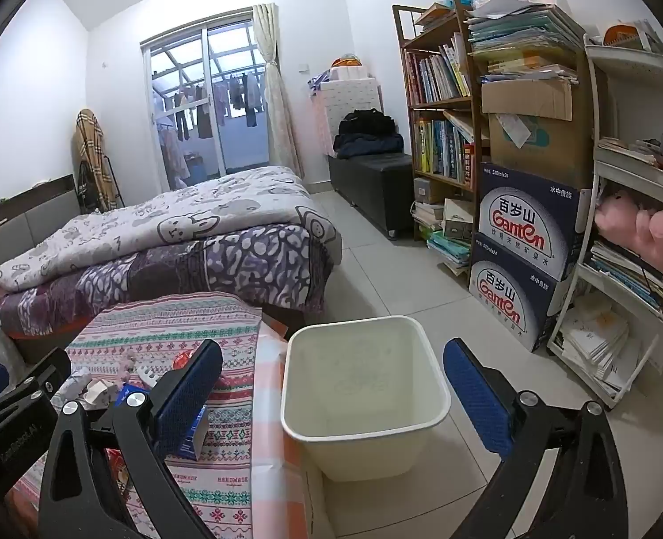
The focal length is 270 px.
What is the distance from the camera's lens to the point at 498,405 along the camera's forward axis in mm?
66

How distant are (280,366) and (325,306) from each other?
0.58 m

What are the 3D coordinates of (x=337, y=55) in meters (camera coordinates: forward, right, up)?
(2.071, 0.047, 2.097)

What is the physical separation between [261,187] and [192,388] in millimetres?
1122

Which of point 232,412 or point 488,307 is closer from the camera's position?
point 232,412

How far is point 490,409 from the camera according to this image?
0.229 feet

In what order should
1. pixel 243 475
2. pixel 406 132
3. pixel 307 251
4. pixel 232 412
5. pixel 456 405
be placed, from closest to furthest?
pixel 243 475
pixel 232 412
pixel 456 405
pixel 307 251
pixel 406 132

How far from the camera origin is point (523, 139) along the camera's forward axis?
519 millimetres

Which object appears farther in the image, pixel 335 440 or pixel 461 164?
pixel 461 164

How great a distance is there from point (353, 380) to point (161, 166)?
2.88 meters

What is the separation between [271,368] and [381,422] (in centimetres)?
29.5

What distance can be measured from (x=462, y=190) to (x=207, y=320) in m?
1.13

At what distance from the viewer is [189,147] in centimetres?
232.9

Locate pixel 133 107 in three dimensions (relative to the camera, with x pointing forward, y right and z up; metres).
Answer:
(1.919, -2.099, 1.698)

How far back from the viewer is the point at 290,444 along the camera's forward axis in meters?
0.30

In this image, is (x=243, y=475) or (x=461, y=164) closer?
(x=243, y=475)

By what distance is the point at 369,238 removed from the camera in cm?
147.9

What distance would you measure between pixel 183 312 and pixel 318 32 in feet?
9.19

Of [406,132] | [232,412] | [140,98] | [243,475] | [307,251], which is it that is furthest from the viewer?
[140,98]

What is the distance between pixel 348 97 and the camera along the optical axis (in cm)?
185.3

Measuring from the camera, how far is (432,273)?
1086mm

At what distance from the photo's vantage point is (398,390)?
511mm

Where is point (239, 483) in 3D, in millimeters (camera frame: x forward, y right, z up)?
(231, -107, -249)
